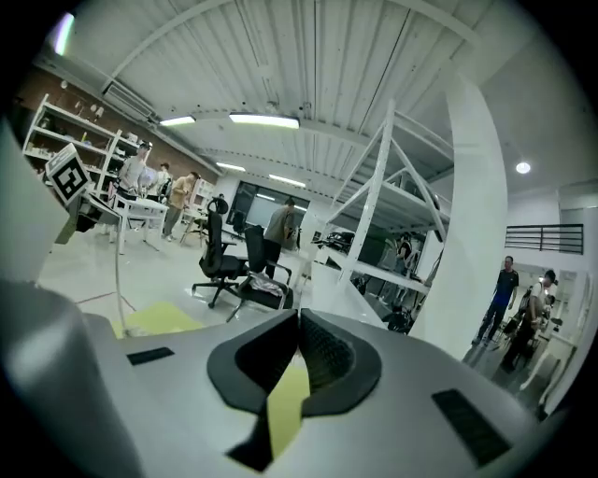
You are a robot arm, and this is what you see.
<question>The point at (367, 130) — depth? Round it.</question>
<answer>Around 1.7 meters.</answer>
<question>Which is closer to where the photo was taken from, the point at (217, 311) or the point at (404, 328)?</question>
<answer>The point at (404, 328) is closest.</answer>
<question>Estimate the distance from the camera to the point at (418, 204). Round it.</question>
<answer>Estimated at 0.6 meters.</answer>
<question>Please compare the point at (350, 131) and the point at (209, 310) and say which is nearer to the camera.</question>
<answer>Closer: the point at (209, 310)</answer>
